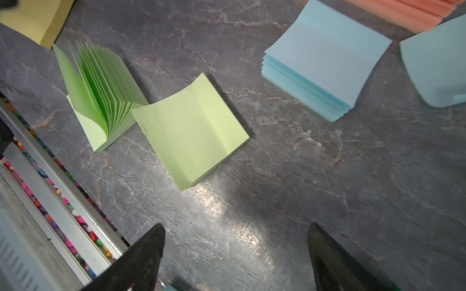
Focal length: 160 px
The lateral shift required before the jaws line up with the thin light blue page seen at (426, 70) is 15.9 centimeters right.
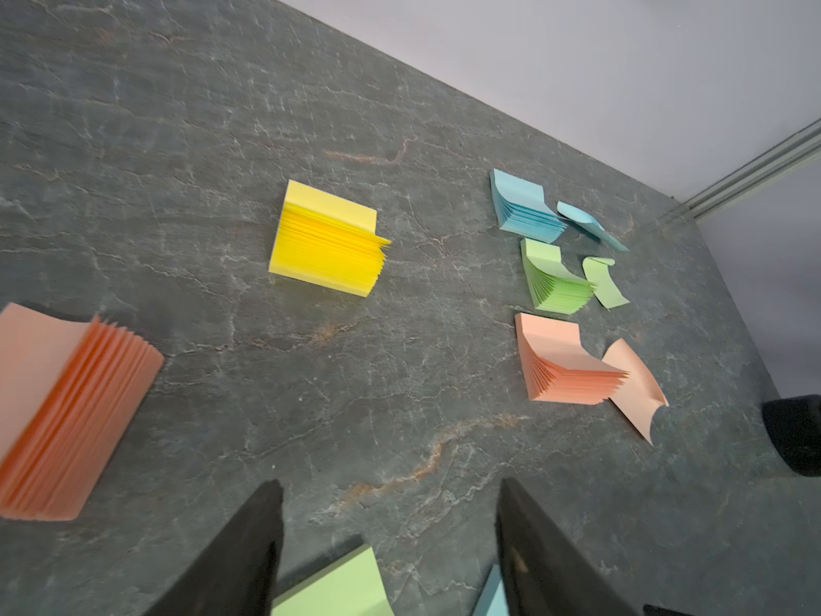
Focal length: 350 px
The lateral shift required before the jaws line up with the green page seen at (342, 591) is 2.1 centimeters left.
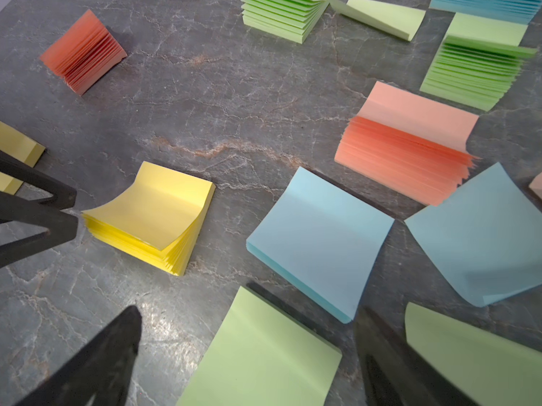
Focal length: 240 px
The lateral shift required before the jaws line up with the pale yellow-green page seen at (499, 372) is 15.0 centimeters right.
